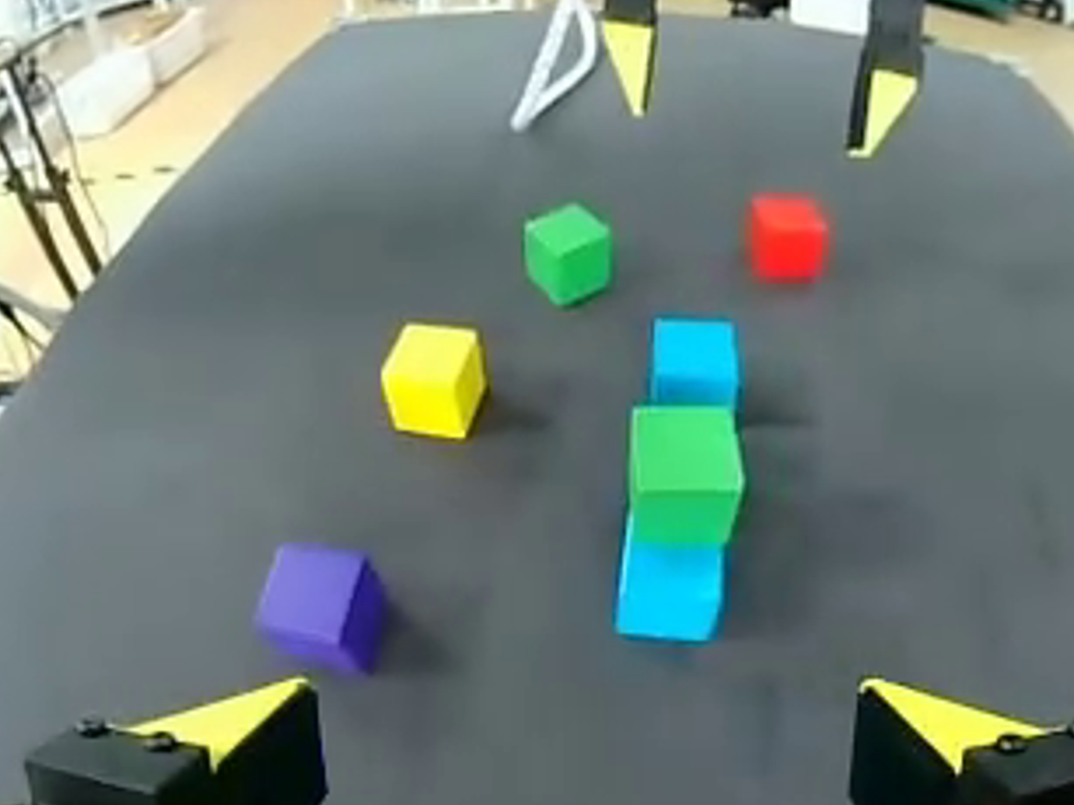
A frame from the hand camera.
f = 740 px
Counting the purple cube at pixel (x=323, y=614) and the light-blue cube at pixel (x=673, y=582), how many lie further left in the image than the light-blue cube at pixel (x=673, y=582): none or one? one
Suppose a coordinate system puts the light-blue cube at pixel (x=673, y=582) at a lower x than the purple cube at pixel (x=323, y=614). Toward which image side, right or left, does x increase? left
Suppose one were moved onto the camera's line of sight to the other, both keeping their distances. Which of the purple cube at pixel (x=323, y=614) or the red cube at pixel (x=788, y=232) would do the blocking? the purple cube
Would a gripper entering from the right border of the photo reach the red cube at pixel (x=788, y=232) sooner than one entering from the left border? yes
Hit the red cube at pixel (x=788, y=232) from its right side, as seen in the image: would it move toward the picture's middle? yes
If the camera were focused on the purple cube at pixel (x=323, y=614), would switching to the red cube at pixel (x=788, y=232) mean focusing farther away? yes
